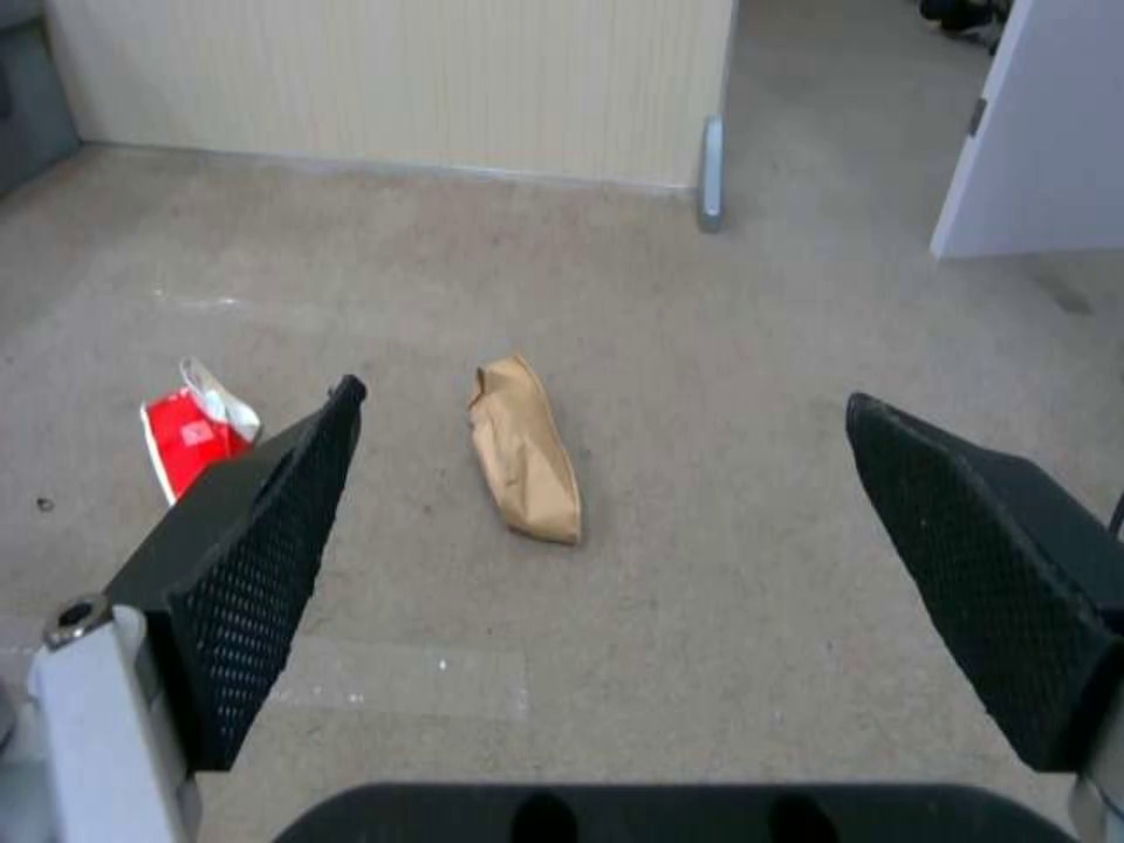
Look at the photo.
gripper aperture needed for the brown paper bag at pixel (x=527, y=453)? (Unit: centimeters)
About 8.1cm, judging by the image.

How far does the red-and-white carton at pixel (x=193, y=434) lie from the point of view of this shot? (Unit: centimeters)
Somewhere near 58.9cm.

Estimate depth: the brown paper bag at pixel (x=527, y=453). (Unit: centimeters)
55.4cm.

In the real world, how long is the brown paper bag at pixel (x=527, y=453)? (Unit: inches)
Roughly 7.3in.

